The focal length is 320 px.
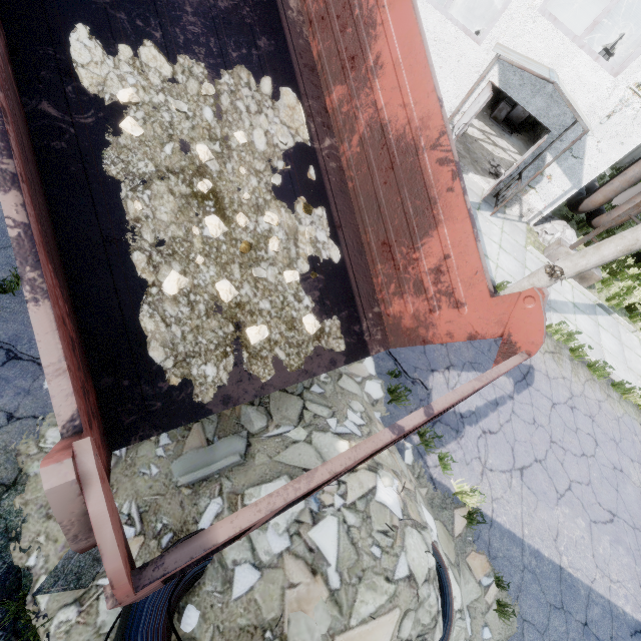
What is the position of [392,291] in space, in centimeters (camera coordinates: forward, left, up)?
(375, -84, 33)

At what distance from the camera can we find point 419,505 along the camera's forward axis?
13.5 ft

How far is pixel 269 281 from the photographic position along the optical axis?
318 cm

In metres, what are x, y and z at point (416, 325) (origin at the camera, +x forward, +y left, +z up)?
(3.57, -1.06, -0.05)

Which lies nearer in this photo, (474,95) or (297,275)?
(297,275)

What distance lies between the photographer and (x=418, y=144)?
3088 mm

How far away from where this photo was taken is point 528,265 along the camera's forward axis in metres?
9.88

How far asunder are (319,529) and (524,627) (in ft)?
12.6

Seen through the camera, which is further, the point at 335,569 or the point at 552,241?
the point at 552,241

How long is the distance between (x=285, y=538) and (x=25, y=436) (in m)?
2.79

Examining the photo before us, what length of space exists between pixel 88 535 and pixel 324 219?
3.32 metres

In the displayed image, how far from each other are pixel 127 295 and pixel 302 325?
1570 millimetres

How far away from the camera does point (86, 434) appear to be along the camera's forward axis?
4.16 feet

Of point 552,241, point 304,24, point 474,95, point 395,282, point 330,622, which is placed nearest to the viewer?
point 330,622

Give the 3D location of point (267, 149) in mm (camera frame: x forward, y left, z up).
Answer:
(3393, 557, 1808)

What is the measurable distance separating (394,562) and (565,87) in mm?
11697

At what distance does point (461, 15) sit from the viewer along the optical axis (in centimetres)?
1442

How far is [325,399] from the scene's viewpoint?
174 inches

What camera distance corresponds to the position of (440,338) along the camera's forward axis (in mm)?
3346

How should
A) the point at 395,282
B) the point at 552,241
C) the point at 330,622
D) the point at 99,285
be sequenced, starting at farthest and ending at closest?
the point at 552,241
the point at 395,282
the point at 330,622
the point at 99,285

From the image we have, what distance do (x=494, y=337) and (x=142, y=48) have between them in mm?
4057

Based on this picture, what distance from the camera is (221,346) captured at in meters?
2.84

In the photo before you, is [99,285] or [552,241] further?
[552,241]
